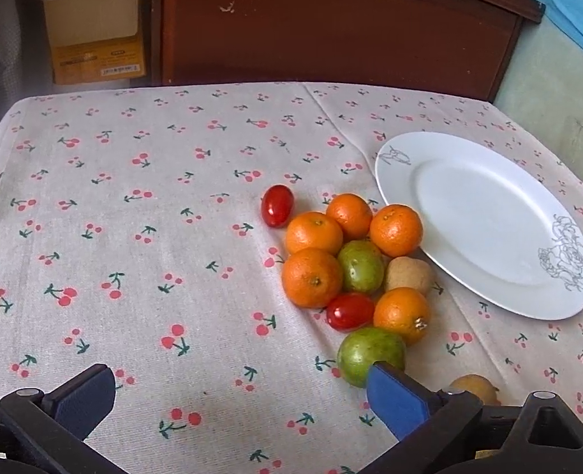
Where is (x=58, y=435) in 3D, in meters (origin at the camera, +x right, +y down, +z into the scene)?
(-0.046, 0.039, 0.067)

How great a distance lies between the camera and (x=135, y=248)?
0.224 m

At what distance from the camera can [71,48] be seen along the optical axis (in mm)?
455

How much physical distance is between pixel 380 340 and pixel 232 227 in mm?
116

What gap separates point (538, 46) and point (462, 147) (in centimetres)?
25.0

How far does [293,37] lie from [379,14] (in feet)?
0.330

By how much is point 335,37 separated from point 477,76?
215 millimetres

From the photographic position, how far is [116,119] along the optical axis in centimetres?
31.6

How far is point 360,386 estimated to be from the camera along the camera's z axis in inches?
7.07

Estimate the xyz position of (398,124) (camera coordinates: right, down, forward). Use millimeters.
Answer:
(104, -108, 384)

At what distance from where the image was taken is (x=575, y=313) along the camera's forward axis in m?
0.237

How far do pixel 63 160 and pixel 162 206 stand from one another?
0.314 ft

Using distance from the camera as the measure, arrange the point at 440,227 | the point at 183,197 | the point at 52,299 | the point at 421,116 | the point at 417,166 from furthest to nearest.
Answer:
the point at 421,116, the point at 417,166, the point at 440,227, the point at 183,197, the point at 52,299

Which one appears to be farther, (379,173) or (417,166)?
(417,166)

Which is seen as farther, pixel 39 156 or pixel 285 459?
pixel 39 156

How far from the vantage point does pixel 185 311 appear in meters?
0.202

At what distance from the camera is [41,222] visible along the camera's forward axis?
0.723ft

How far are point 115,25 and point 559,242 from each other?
53.5 centimetres

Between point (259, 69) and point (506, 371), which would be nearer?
point (506, 371)

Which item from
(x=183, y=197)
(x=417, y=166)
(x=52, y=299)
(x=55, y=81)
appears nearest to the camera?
(x=52, y=299)

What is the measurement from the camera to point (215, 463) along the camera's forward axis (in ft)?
0.492

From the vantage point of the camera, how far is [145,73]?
522 mm

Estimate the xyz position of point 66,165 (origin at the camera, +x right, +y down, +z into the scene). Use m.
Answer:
(-0.158, -0.053, 0.264)
